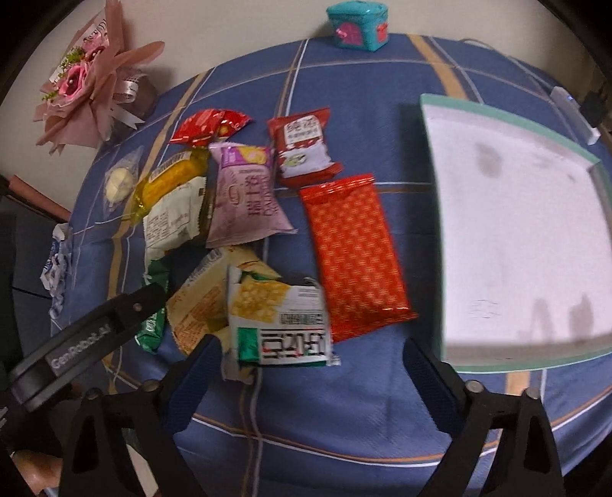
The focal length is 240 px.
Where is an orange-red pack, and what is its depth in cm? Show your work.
Location: (360, 275)
Endpoints: (318, 265), (393, 247)
Size in the image = sqrt((393 - 318)**2 + (265 - 247)**2) = 77 px
Real size ~ 5.2 cm
Distance from the camera = focal length * real size / size in the image = 240 * 5.2 / 77 = 16.2 cm
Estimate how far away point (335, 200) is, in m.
0.170
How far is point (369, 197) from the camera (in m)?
0.164
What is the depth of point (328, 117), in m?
0.201
